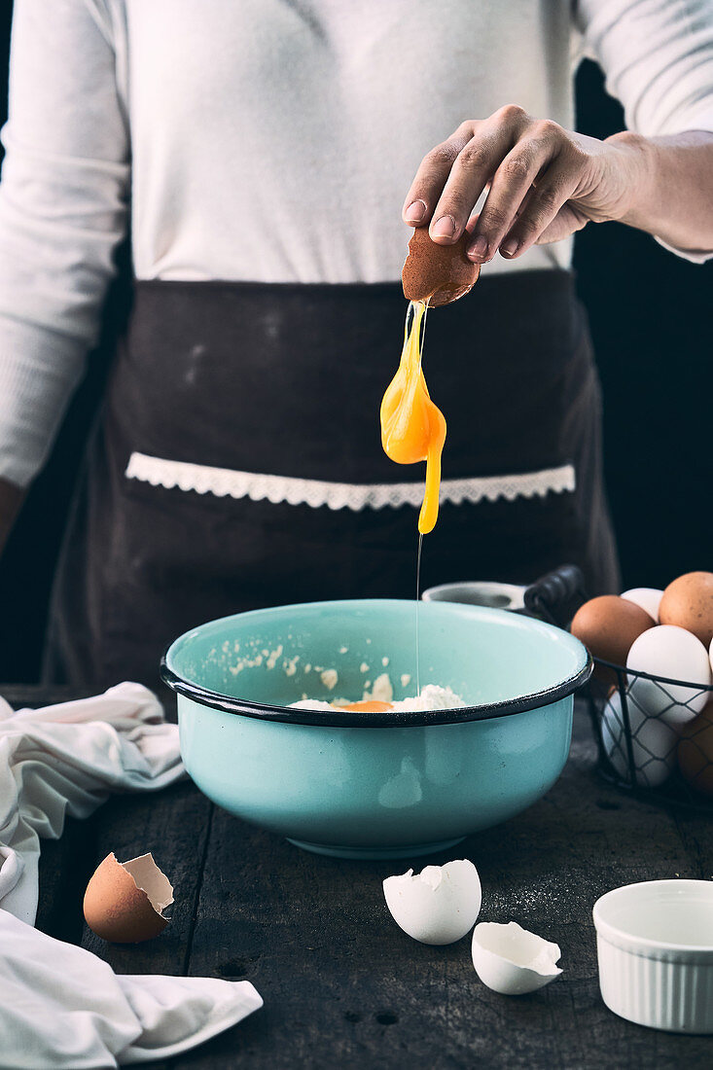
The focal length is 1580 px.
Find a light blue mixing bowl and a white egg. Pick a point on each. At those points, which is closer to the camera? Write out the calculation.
Light blue mixing bowl: at (374, 750), depth ≈ 74.0 cm
White egg: at (642, 742), depth ≈ 85.1 cm
Compare the depths: 74.0 < 85.1
Closer: light blue mixing bowl
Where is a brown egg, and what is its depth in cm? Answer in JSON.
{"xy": [127, 900], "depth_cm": 70.9}
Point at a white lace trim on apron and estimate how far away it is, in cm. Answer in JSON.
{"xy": [342, 491], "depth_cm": 111.2}
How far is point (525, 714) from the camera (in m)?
0.76
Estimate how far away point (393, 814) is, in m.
0.75
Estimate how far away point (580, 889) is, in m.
0.76
